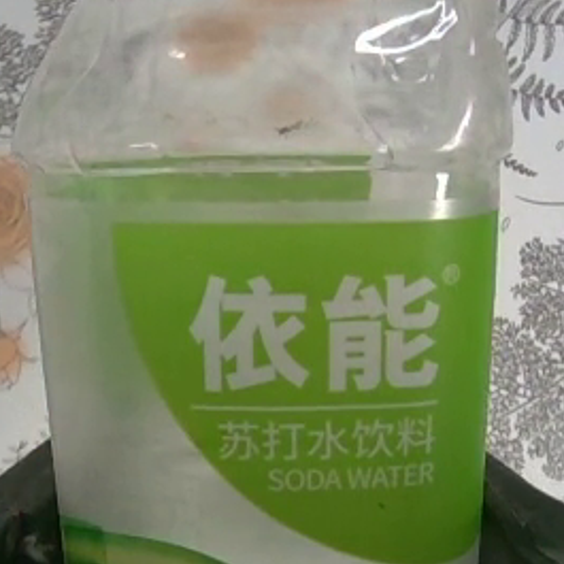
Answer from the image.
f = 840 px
The green label at pixel (316, 352) measures 3.7 cm across.
The depth of the green label at pixel (316, 352) is 8.7 cm.
